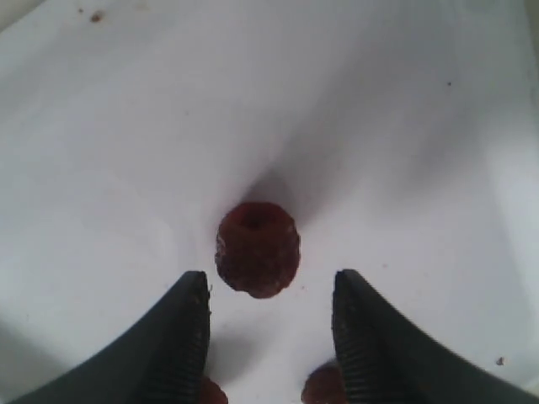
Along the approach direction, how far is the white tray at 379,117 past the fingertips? Estimated 3.0 centimetres.
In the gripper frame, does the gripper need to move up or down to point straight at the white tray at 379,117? You'd move up.
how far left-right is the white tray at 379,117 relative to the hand Close to 3.4 centimetres right.
